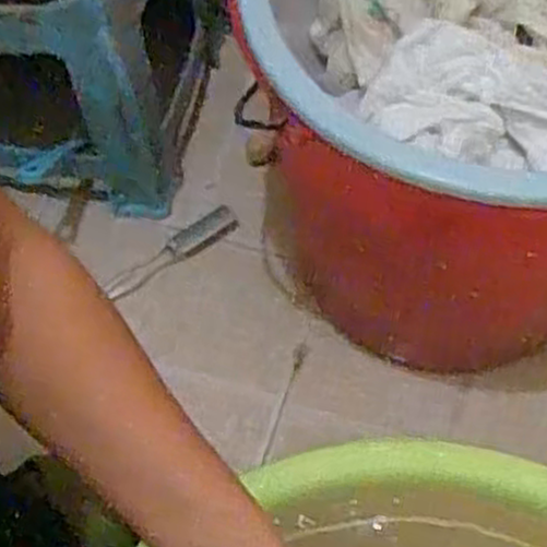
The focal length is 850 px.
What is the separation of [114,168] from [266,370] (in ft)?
0.822

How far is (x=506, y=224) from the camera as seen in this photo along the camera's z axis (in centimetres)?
89.0

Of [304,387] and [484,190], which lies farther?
[304,387]

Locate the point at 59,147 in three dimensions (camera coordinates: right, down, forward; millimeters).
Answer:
(-208, -121, 827)

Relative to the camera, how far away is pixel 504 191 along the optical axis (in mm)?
479

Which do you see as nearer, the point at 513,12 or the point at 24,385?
the point at 24,385

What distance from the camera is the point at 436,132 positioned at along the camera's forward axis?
556 mm

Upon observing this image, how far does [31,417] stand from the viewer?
44.7 cm

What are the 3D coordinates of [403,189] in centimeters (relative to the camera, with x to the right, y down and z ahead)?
(13.2, -8.5, 89.8)

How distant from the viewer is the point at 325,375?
30.76 inches

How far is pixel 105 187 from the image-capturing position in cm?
85.8

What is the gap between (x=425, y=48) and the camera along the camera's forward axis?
569 mm

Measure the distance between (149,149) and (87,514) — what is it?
421 millimetres

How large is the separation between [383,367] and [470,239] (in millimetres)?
188

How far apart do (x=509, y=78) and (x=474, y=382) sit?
0.304m

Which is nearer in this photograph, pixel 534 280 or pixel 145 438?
pixel 145 438

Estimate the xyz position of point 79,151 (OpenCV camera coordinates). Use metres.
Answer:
(-0.189, -0.118, 0.829)

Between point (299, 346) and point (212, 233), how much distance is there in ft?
0.535

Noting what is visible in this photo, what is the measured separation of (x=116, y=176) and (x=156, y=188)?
0.041 meters

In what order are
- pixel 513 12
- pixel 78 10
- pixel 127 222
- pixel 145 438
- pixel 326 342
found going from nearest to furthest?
1. pixel 145 438
2. pixel 513 12
3. pixel 78 10
4. pixel 326 342
5. pixel 127 222

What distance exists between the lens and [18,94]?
0.788 metres

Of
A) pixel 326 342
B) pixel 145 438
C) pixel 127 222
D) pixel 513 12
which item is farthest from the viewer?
pixel 127 222

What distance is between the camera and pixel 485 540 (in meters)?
0.555
